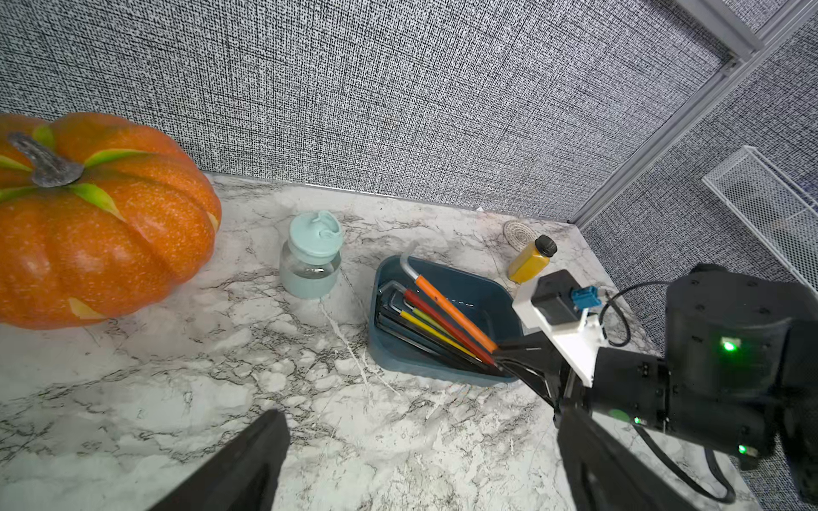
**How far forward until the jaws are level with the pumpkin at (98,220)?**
about 17.3 cm

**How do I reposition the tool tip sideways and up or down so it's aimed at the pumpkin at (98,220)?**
left 27.6 cm / up 0.5 cm

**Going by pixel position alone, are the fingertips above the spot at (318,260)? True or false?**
false

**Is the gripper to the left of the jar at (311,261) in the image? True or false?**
false

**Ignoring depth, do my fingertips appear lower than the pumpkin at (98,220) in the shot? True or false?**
true

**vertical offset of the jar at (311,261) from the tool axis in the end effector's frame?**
down 7.4 cm

